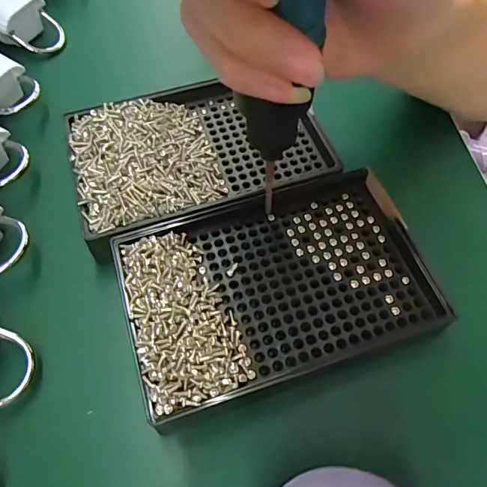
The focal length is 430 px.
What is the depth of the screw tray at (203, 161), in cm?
23.2
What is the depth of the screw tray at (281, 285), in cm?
19.5
